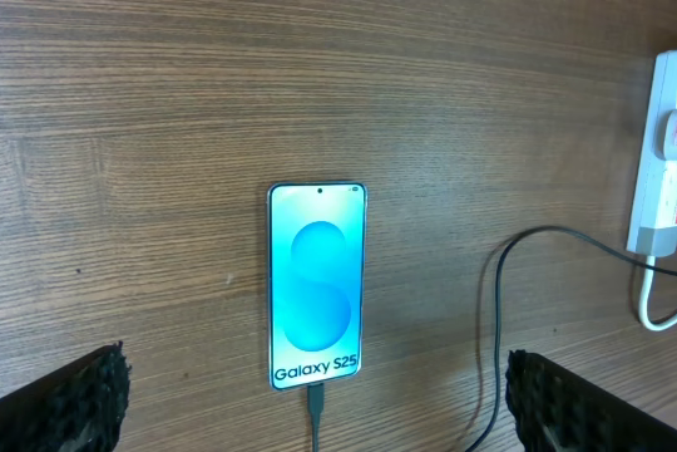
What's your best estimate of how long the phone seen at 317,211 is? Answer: 143 millimeters.
